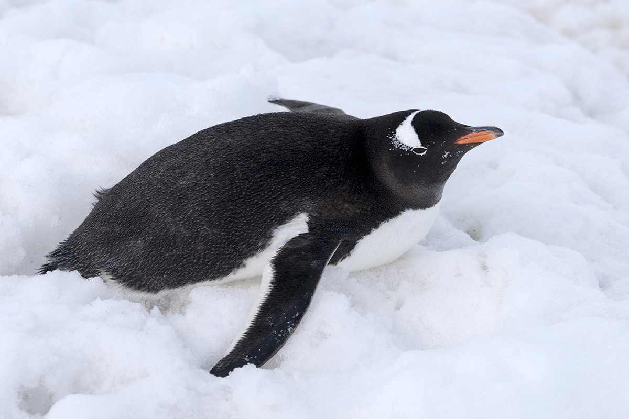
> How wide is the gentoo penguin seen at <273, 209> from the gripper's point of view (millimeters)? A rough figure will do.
290 millimetres.
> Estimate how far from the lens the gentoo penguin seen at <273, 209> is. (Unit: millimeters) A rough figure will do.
1129 millimetres.
